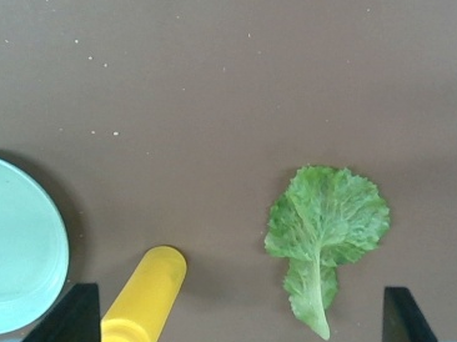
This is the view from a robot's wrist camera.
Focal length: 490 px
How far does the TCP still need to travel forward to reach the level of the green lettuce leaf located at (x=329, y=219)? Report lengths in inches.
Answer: approx. 11.8 in
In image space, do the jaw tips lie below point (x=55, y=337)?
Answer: no
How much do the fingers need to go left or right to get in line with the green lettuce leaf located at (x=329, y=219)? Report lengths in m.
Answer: right by 0.063 m
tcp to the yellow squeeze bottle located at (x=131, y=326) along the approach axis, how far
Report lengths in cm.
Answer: approx. 18.8 cm
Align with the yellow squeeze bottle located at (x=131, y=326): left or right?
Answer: left
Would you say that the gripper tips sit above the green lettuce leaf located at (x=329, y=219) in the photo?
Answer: no
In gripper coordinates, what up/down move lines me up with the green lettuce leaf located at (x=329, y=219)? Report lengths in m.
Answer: down by 0.070 m
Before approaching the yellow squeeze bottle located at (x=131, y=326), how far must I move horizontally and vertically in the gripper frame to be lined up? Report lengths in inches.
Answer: left by 3.9 in / down by 4.6 in
